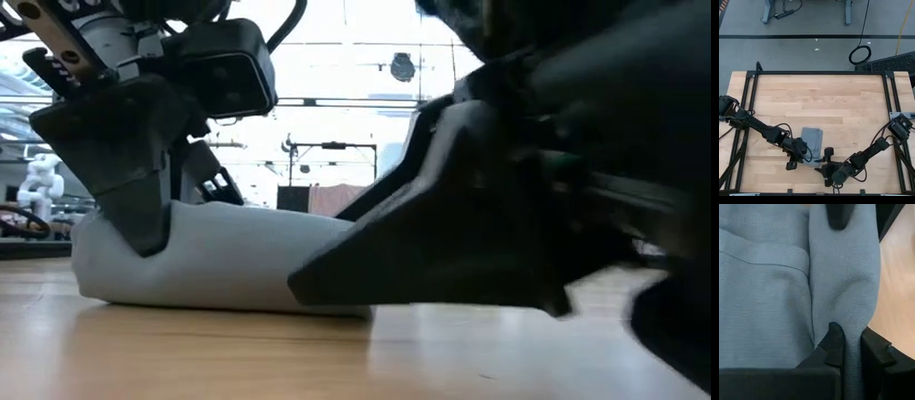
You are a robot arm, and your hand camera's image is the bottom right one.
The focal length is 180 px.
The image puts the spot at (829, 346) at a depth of 7 cm.
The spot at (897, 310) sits 15 cm from the camera.
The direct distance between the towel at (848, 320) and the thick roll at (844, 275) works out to 3 cm.
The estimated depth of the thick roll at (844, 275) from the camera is 10 cm.
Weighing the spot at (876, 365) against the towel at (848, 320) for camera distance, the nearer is the spot at (876, 365).
